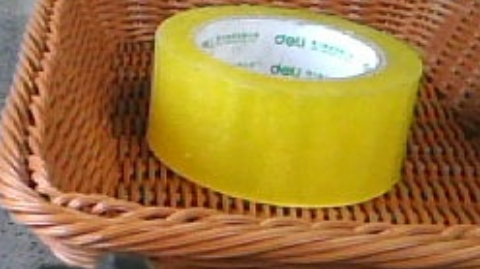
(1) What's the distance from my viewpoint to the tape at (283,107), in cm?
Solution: 35.5
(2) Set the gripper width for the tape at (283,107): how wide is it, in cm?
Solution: 10.5
